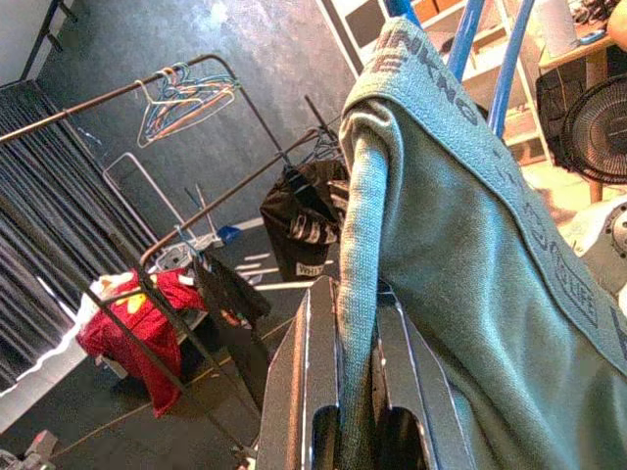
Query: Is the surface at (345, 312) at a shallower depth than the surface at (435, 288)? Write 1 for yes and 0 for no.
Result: 1
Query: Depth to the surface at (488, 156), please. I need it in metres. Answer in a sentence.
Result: The surface at (488, 156) appears at a camera distance of 0.124 m.
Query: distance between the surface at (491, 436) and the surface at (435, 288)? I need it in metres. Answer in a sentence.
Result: Going straight from the surface at (491, 436) to the surface at (435, 288) covers 0.041 m.
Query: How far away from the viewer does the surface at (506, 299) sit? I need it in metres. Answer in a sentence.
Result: Judging by eye, the surface at (506, 299) is 0.127 m from the camera.
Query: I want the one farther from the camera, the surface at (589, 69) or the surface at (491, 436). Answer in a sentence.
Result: Comparing how far the surface at (589, 69) and the surface at (491, 436) are from the camera, the farther is the surface at (589, 69).
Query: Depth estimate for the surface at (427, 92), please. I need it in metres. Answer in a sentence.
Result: The surface at (427, 92) appears at a camera distance of 0.113 m.
